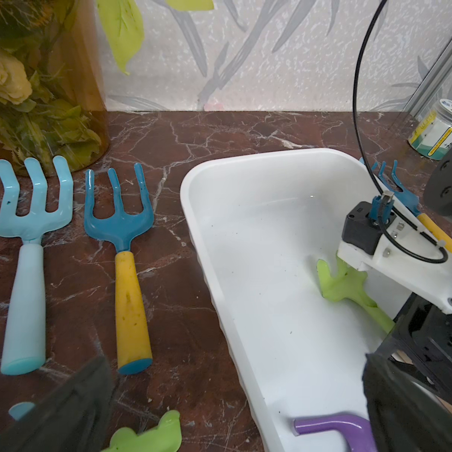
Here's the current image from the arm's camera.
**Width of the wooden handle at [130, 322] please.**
2.3 cm

